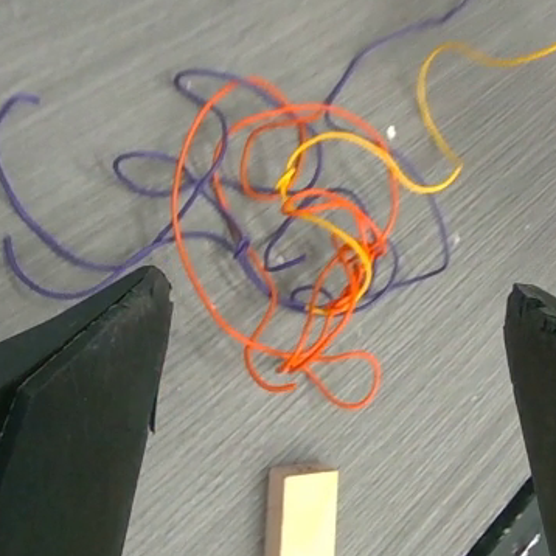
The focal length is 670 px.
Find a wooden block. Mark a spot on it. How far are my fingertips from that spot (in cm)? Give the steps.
Where the fingertips would meet: at (335, 293), depth ~ 14.9 cm
Wooden block: at (302, 485), depth ~ 26.0 cm
Ahead = object depth - fingertip depth = 26.0 - 14.9 = 11.1 cm
Right of the fingertips ~ -1.5 cm
Down from the fingertips ~ 8.8 cm
Total distance = sqrt(ahead**2 + right**2 + down**2) = sqrt(11.1**2 + (-1.5)**2 + 8.8**2) = 14.2 cm
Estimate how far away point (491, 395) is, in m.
0.33
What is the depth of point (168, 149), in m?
0.25
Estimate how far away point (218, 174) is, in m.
0.26
